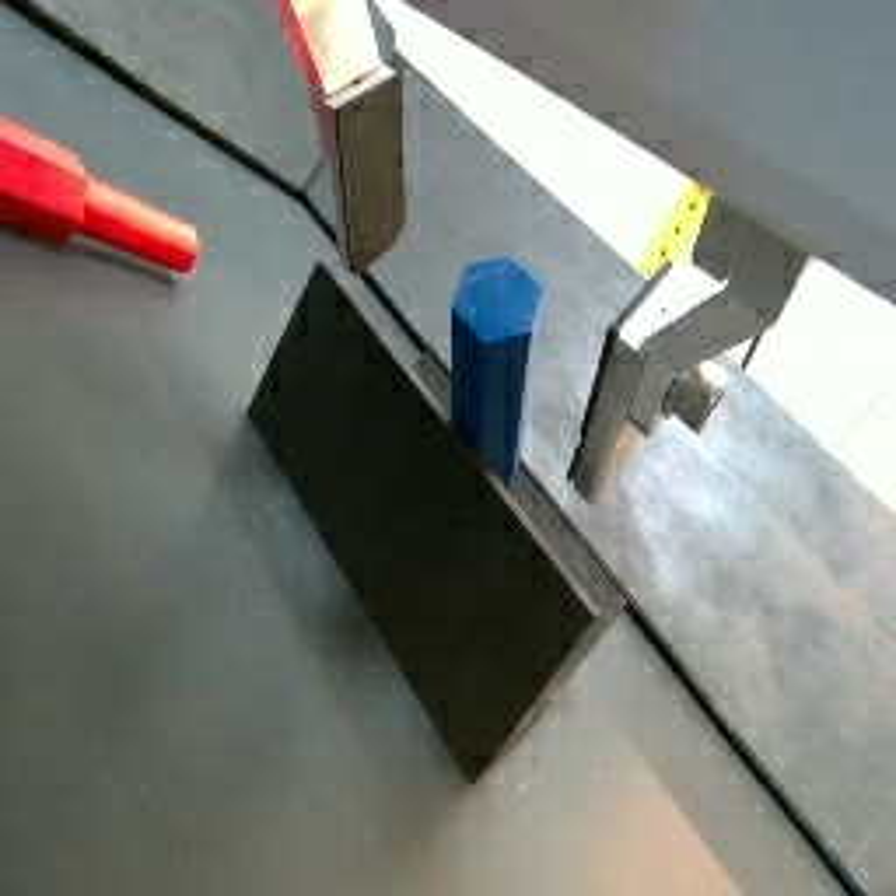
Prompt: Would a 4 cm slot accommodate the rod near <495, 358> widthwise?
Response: Yes.

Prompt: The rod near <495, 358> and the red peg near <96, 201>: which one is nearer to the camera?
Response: The rod.

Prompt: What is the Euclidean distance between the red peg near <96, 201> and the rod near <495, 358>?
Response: 14.7 cm.

